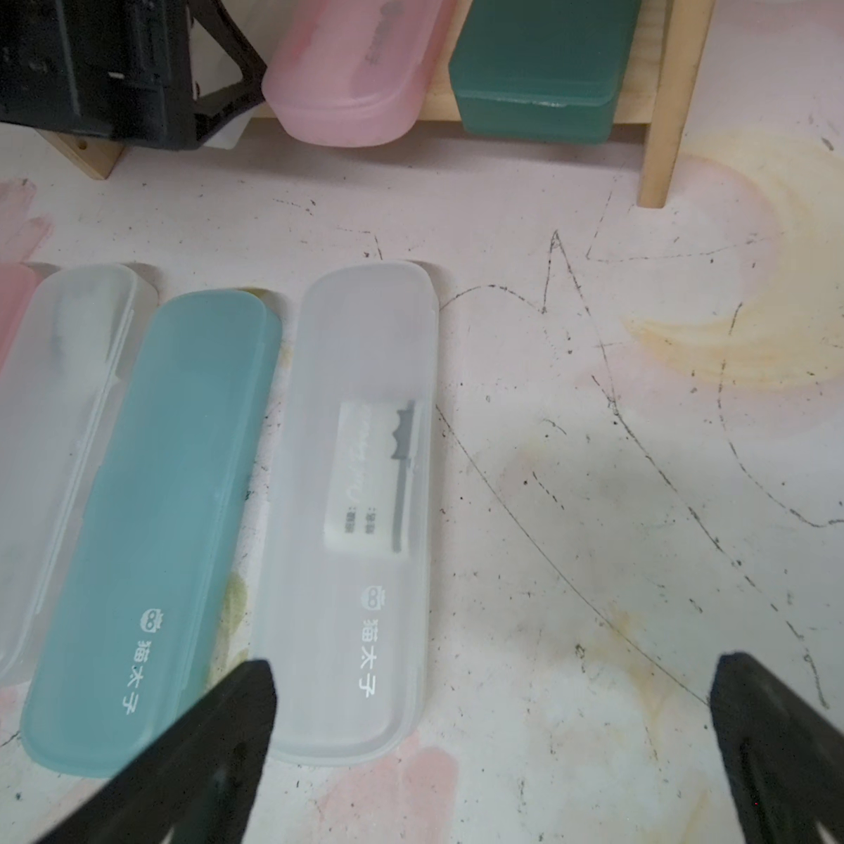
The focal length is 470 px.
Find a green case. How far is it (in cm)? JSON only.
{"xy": [539, 54], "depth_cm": 18.8}
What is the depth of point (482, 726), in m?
0.195
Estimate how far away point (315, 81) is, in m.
0.213
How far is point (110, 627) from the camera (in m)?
0.215
